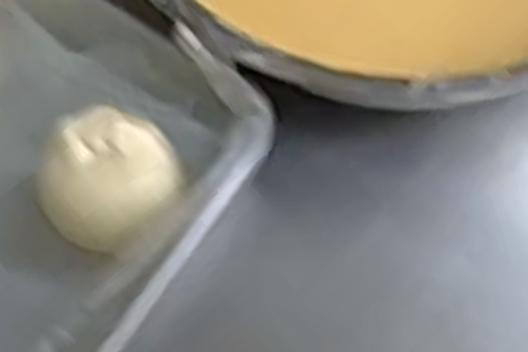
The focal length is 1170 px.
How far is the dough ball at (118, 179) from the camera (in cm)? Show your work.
Endpoints: (35, 179), (183, 179)
True span ~ 7.2 cm
Apparent span = 183 - 35 = 148 px
Distance = focal length * true span / apparent span = 1170 * 7.2 / 148 = 56.9 cm
